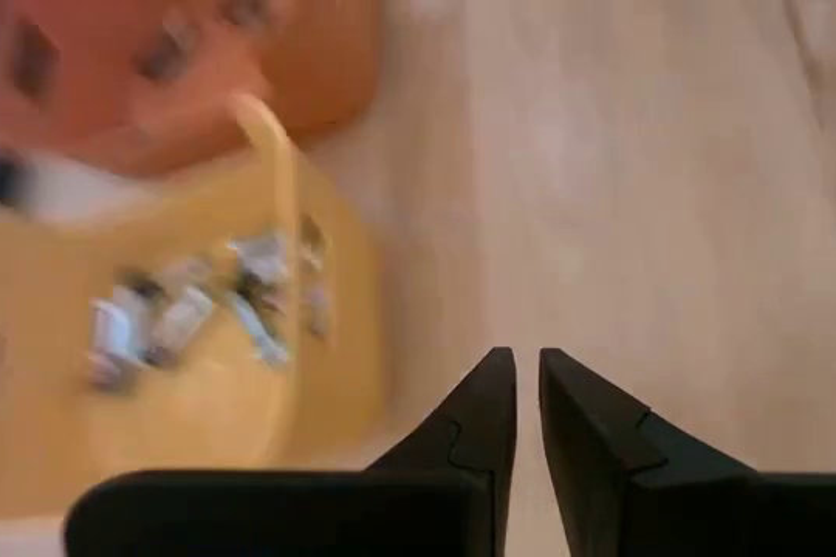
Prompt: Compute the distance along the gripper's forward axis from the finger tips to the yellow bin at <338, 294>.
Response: Approximately 3.5 in.

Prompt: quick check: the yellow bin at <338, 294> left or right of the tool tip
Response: Left.

